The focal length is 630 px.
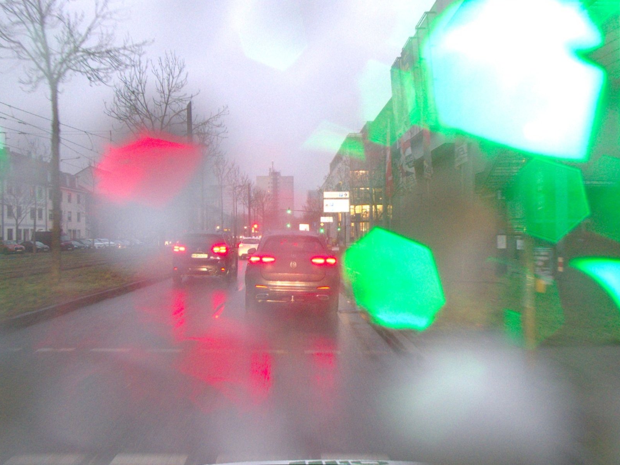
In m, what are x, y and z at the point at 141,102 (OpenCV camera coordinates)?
(-7.67, -5.63, 28.38)

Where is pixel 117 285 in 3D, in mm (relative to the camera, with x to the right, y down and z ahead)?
(-5224, 1364, 16950)

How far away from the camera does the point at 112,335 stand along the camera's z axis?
9582mm

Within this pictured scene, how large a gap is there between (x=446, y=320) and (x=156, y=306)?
6.15 meters

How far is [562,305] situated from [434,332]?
415cm

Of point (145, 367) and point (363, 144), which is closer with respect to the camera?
point (145, 367)

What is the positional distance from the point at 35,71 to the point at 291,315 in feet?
33.2

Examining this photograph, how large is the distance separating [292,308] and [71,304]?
4703mm

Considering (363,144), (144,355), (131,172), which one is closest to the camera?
(144,355)

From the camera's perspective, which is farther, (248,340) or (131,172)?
(131,172)

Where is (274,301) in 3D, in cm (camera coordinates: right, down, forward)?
(-64, 120, 1145)

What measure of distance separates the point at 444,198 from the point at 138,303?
48679mm

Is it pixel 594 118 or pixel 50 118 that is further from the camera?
pixel 594 118

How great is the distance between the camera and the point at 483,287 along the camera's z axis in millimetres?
15885

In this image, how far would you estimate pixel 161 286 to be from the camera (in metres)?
19.1

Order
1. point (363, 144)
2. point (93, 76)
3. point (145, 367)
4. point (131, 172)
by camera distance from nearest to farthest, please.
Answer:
point (145, 367) < point (93, 76) < point (363, 144) < point (131, 172)

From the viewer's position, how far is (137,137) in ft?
91.6

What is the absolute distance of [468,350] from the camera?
8.35 meters

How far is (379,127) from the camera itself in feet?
159

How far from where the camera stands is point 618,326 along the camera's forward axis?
965 cm

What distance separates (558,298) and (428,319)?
416cm

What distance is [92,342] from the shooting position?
29.1 feet

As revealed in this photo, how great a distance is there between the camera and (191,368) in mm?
7147
